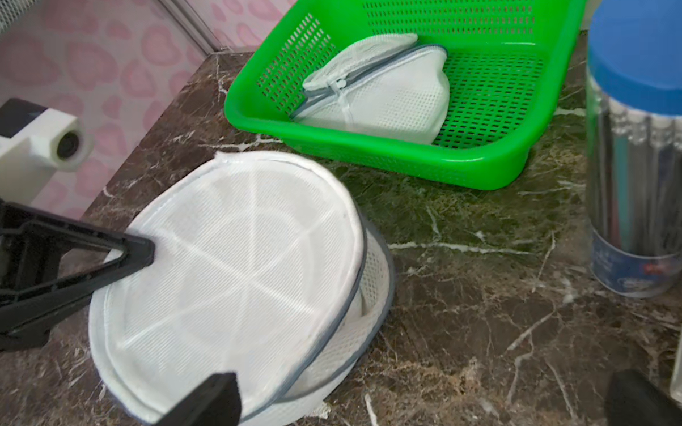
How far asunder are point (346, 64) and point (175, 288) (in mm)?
285

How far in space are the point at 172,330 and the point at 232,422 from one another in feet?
0.534

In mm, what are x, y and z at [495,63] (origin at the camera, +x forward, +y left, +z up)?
(422, -186, 168)

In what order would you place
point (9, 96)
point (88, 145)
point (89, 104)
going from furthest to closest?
point (89, 104)
point (9, 96)
point (88, 145)

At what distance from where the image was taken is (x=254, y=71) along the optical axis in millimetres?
486

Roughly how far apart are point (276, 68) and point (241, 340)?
359 mm

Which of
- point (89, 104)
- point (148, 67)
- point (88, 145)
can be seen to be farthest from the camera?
point (148, 67)

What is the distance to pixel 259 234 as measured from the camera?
0.259m

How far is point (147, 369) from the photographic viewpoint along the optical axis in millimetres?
245

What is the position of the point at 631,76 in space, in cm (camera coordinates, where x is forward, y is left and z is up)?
(11.7, -10.5, 4.6)

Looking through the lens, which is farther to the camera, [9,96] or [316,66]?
[9,96]

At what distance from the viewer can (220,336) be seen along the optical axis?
24.1cm

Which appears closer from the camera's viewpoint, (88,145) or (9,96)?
(88,145)

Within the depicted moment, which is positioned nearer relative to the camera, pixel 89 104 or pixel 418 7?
pixel 418 7

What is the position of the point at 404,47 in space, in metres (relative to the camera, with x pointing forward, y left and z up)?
(0.422, -0.075, 0.179)

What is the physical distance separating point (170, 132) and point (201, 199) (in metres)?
0.488

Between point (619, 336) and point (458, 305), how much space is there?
0.400ft

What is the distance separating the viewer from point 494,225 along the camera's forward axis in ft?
1.097

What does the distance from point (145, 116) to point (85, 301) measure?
1.896ft

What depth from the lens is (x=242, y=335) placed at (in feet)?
0.775

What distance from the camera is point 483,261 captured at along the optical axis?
1.065 ft

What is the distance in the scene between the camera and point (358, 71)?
0.425 m

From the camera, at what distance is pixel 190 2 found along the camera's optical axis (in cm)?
76.2
